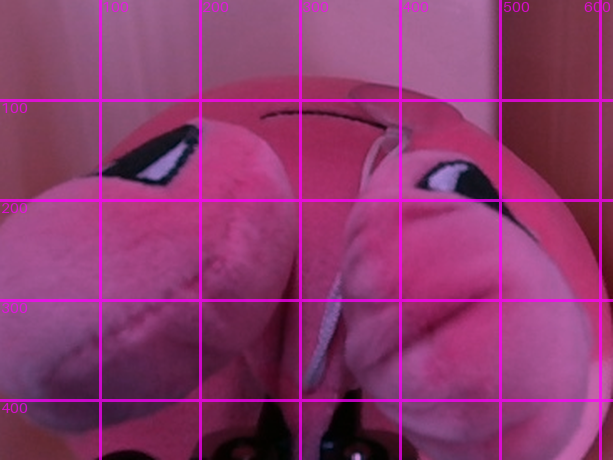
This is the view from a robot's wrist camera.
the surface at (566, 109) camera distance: 9.6 inches
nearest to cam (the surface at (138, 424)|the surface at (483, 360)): the surface at (483, 360)
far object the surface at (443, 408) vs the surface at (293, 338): the surface at (293, 338)
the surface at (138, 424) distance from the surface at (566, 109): 7.5 inches
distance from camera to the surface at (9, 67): 9.8 inches
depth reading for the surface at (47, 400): 4.1 inches
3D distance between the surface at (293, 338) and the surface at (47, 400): 1.9 inches
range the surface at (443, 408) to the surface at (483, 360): 0.4 inches
